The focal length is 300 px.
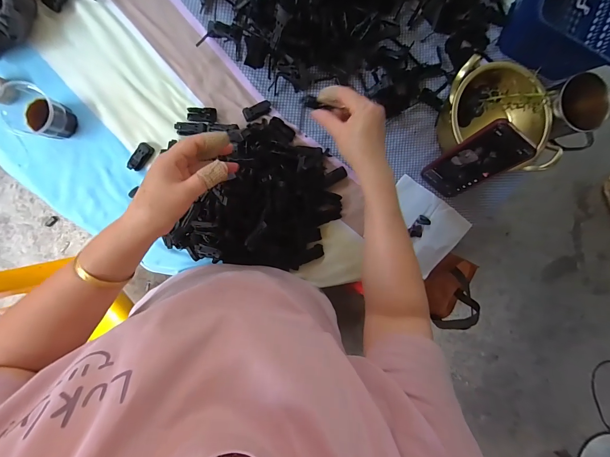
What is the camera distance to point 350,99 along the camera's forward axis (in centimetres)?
35.6

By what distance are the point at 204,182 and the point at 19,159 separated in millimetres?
392

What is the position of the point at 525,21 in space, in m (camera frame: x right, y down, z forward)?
(0.369, -0.348, 0.497)

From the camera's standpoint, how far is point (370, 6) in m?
0.480

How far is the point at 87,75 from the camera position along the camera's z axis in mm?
466

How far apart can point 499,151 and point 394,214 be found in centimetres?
21.6

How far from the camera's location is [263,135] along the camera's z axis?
0.483 meters

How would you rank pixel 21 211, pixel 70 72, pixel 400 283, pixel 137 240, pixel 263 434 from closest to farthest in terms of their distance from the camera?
pixel 263 434
pixel 137 240
pixel 400 283
pixel 70 72
pixel 21 211

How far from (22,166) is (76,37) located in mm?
223

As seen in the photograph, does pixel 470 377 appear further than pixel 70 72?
Yes

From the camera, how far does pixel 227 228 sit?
433 mm

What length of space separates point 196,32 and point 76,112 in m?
0.232

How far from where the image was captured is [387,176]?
36.4 cm

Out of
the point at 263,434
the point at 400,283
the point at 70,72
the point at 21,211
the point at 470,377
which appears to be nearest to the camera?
the point at 263,434

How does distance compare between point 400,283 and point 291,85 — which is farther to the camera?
point 291,85

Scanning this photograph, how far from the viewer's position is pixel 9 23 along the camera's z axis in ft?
1.389

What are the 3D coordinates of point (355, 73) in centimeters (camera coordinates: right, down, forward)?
(8.8, -27.4, 52.2)

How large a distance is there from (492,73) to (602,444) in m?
2.284

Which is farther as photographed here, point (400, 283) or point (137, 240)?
point (400, 283)

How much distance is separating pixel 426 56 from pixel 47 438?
2.203 feet

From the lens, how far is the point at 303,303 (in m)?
0.371

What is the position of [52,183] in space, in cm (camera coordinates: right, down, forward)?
(-40.8, -7.3, 47.9)

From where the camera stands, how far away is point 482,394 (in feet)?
4.952
